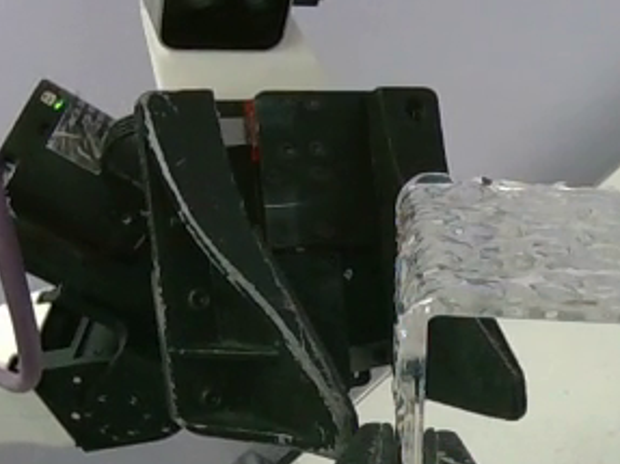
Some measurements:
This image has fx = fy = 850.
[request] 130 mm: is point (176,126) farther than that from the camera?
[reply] yes
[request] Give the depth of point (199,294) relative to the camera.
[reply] approximately 26 cm
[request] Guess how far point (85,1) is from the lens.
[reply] approximately 71 cm
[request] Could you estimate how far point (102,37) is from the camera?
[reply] approximately 72 cm
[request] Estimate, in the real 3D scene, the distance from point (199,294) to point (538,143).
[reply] approximately 67 cm
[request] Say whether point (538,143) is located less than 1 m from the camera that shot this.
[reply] yes
